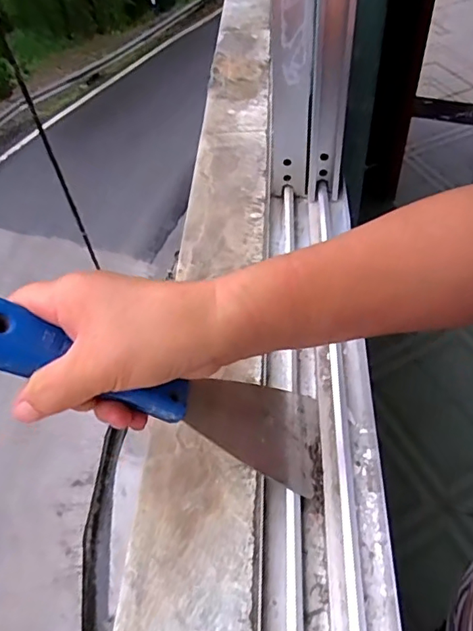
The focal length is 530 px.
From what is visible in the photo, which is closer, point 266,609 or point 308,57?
point 266,609

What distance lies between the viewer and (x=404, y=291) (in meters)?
0.294

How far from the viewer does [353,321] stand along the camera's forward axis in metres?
0.298

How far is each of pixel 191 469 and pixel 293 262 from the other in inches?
6.54

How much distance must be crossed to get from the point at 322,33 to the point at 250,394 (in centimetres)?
28.1

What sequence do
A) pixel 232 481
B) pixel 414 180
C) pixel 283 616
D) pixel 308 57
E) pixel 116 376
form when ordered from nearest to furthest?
pixel 116 376 < pixel 283 616 < pixel 232 481 < pixel 308 57 < pixel 414 180

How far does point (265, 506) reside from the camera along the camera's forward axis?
33.8 centimetres

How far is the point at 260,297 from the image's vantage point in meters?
0.267

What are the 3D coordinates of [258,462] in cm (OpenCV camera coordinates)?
(1.4, 8.8, 32.1)

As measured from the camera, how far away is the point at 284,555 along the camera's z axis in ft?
1.052

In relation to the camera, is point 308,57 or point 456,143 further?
point 456,143

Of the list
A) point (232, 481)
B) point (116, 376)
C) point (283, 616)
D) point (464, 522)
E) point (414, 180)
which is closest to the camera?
point (116, 376)

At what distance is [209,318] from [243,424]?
0.314ft

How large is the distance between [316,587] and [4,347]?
0.217 m

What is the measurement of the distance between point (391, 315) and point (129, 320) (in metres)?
0.149

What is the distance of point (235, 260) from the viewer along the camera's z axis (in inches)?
18.55

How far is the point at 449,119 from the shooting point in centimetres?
223.8

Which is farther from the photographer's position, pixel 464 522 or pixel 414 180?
pixel 414 180

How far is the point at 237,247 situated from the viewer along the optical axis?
0.481m

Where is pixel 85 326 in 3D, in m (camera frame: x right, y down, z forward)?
(-0.072, 0.005, 0.260)

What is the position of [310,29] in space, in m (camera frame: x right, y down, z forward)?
(0.057, -0.219, 0.388)

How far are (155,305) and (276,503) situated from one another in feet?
0.525

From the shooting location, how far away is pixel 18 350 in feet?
0.884
